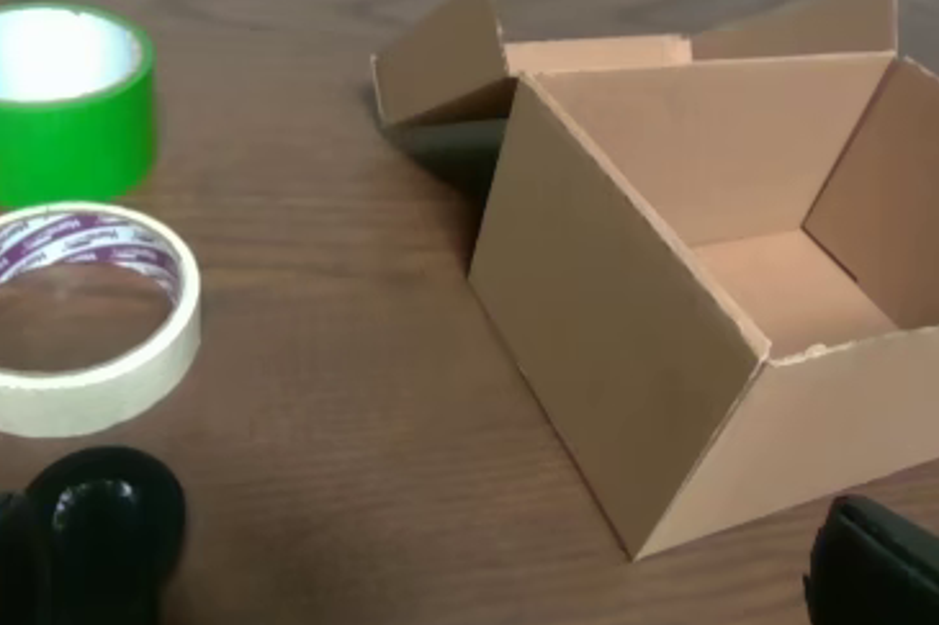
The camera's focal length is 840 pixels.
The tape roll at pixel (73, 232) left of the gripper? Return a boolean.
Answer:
True
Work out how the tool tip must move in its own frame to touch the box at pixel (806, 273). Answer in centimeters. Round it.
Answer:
Using the gripper's own axes, the move from the fingertips to the box at pixel (806, 273) is 18 cm to the right, 11 cm down and 28 cm forward.
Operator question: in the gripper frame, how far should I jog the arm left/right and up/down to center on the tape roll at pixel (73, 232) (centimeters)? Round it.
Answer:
Go 13 cm to the left and 6 cm down.
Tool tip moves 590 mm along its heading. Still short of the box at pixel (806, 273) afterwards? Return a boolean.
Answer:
False
